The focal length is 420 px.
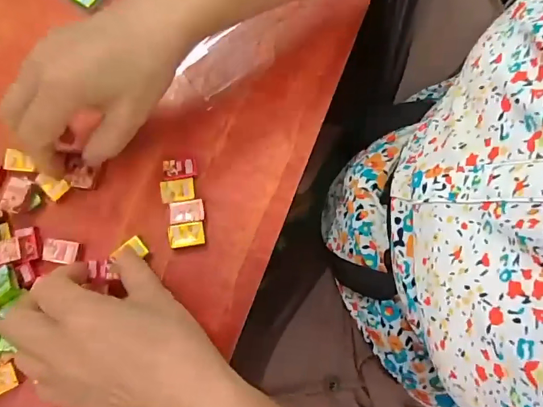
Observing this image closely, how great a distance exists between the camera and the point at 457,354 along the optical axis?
22.1cm

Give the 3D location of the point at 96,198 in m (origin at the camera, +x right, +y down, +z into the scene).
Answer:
(-0.136, -0.004, 0.322)

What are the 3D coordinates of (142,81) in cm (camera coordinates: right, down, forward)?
(-7.5, -7.2, 24.3)

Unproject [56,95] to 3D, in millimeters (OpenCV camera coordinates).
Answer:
(-118, -59, 227)

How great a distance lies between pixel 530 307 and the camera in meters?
0.188

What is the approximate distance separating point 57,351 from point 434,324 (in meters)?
0.210

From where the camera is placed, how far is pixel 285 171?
328mm

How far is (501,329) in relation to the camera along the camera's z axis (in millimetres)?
194

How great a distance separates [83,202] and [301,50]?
0.214 m

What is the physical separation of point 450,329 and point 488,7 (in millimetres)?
405

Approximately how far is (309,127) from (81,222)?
192mm

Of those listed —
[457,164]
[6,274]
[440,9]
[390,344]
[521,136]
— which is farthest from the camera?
[440,9]

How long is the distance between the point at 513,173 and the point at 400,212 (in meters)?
0.099

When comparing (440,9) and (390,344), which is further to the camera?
(440,9)

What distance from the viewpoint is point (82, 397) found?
22.9cm

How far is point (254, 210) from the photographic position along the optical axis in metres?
0.320

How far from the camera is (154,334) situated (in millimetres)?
223

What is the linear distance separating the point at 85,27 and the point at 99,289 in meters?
0.164

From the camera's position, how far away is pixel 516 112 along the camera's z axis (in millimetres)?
213

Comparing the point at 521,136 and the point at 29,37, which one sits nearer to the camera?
the point at 521,136

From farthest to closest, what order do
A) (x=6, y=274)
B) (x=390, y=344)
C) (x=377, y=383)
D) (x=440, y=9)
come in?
(x=440, y=9) > (x=377, y=383) > (x=390, y=344) > (x=6, y=274)

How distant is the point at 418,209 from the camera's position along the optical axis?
0.844 feet

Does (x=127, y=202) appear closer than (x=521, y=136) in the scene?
No
